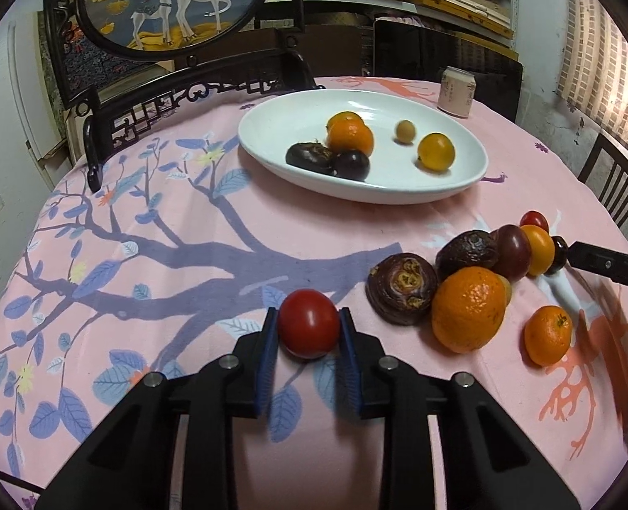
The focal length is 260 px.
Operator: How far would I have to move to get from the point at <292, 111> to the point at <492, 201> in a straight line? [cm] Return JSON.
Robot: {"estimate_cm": 25.3}
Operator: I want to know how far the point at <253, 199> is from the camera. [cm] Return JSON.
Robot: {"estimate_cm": 19.3}
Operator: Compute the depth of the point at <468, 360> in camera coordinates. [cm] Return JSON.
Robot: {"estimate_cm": 11.4}
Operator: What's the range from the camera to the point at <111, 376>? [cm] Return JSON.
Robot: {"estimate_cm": 10.3}
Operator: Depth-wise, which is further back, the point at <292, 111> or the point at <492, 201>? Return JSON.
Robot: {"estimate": "point at <292, 111>"}
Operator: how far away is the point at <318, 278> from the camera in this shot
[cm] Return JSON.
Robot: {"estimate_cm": 15.0}
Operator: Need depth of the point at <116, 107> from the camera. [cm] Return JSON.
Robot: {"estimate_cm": 23.8}
